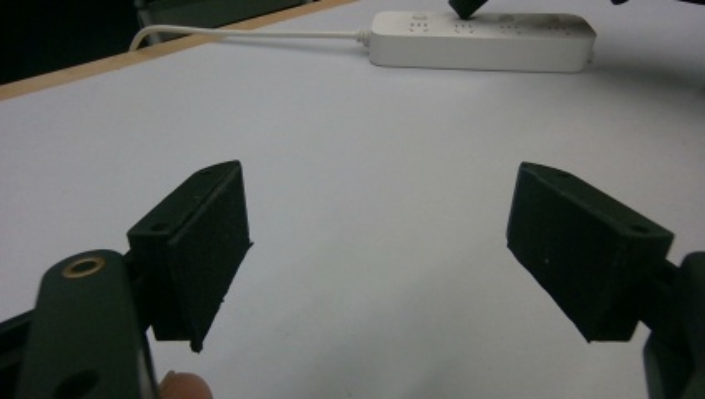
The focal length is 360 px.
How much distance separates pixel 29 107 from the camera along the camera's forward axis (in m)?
0.34

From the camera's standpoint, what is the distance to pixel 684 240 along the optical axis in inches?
7.71

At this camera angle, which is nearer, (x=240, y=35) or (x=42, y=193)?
(x=42, y=193)

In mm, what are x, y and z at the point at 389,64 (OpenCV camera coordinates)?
(37, -135, 358)

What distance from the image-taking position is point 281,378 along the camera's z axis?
0.508 ft

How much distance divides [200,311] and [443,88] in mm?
299

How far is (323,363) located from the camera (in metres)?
0.16

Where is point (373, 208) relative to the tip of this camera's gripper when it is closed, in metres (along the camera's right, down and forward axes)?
(0.003, 0.004, 0.113)

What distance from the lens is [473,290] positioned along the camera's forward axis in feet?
0.59

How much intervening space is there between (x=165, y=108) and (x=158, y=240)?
11.80 inches

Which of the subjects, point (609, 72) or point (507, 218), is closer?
point (507, 218)

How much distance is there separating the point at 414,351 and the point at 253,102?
0.25 meters

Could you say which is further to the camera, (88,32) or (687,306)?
(88,32)

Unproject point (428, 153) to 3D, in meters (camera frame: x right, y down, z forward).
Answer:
(0.054, -0.033, 0.260)

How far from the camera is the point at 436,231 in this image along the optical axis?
20.8 cm

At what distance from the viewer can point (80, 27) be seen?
150.5cm

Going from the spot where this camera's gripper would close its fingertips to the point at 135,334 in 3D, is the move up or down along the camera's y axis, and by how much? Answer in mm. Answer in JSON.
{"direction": "down", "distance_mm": 18}

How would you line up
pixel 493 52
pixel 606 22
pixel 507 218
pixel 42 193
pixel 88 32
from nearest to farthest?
1. pixel 507 218
2. pixel 42 193
3. pixel 493 52
4. pixel 606 22
5. pixel 88 32

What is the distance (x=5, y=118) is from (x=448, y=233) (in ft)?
1.30

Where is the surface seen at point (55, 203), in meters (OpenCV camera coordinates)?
(-0.199, 0.003, 0.239)

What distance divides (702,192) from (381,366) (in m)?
0.23

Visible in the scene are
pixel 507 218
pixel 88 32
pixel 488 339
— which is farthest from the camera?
pixel 88 32

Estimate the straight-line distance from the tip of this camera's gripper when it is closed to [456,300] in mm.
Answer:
91

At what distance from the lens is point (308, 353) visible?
16.2cm

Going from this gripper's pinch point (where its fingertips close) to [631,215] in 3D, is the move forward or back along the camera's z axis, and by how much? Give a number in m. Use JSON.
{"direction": "back", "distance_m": 0.037}

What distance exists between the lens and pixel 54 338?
2.09 inches

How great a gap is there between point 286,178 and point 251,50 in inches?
9.10
